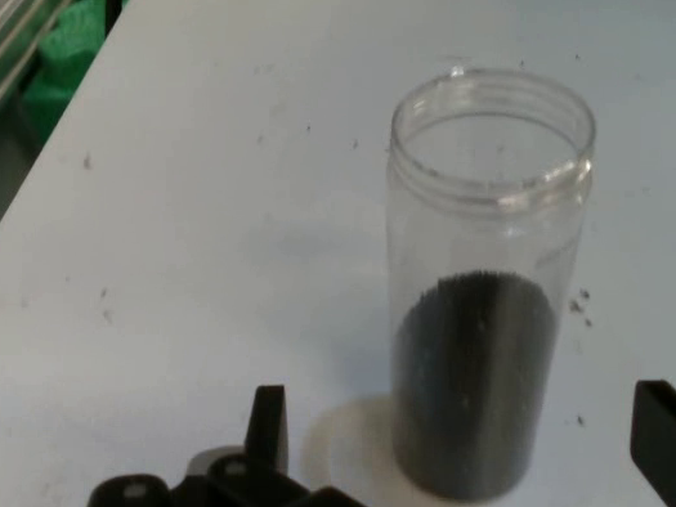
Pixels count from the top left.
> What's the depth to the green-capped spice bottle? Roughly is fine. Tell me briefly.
I can't find the green-capped spice bottle in this picture.
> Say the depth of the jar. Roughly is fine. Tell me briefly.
It's roughly 10 in from the lens.
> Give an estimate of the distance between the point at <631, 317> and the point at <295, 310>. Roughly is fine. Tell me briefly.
Best guess: 7 in.
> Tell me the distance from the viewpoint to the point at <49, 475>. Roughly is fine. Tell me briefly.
The camera is 15 in from the point at <49, 475>.
